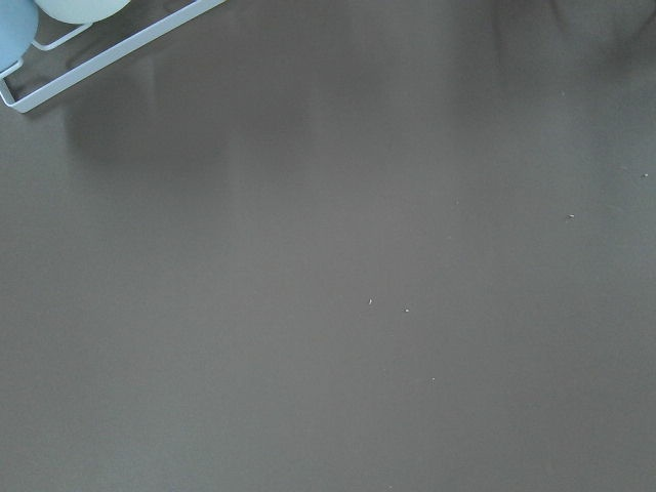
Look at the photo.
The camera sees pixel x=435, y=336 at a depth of 34.2 cm.
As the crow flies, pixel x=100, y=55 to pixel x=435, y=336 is 31.6 cm.
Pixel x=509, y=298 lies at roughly 34.2 cm from the camera.
